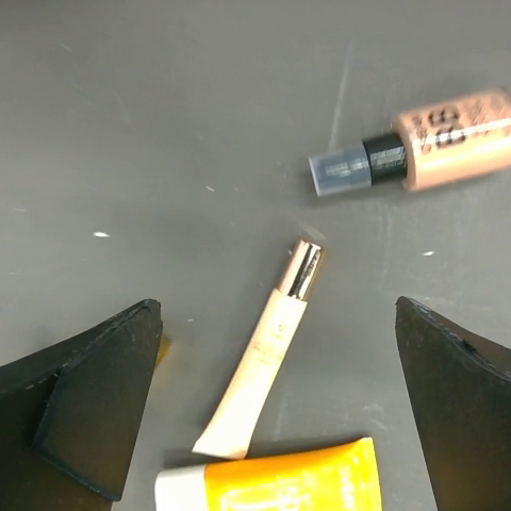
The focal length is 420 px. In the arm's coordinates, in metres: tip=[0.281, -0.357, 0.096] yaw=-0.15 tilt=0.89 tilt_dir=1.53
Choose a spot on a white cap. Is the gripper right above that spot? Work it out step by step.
White cap: at (179, 487)
Spot straight below the gripper: (293, 295)
Gap right in the picture: about -0.061 m
Gap up in the picture: about -0.101 m
Picture right, in the arm's axes = (cos(yaw), sin(yaw)) = (cos(-0.15), sin(-0.15)) = (0.989, -0.149)
Picture up, in the arm's axes = (-sin(yaw), cos(yaw)) = (0.149, 0.989)
Move = gap right * picture right + gap up * picture up = -0.061 * (0.989, -0.149) + (-0.101) * (0.149, 0.989) = (-0.075, -0.091) m
Target = tip + move = (0.281, -0.357) + (-0.075, -0.091) = (0.206, -0.448) m
Distance to move = sqrt((-0.075)^2 + (-0.091)^2) = 0.118 m
Lined up (within 0.02 m)? 0.118 >= 0.02, so no
